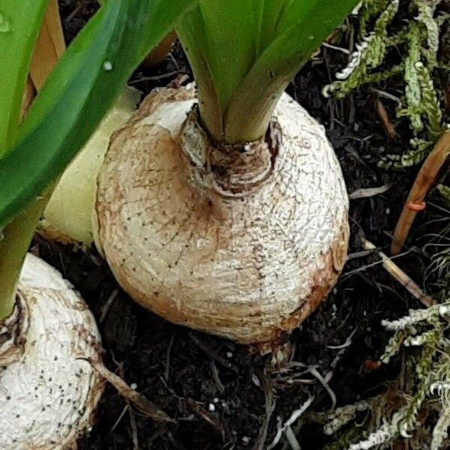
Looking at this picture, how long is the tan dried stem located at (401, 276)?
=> 0.8 inches
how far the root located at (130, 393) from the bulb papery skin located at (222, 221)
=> 1.5 inches
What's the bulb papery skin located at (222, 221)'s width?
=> 1.9 inches
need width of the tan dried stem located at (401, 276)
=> 0.1 inches
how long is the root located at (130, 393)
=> 0.8 inches
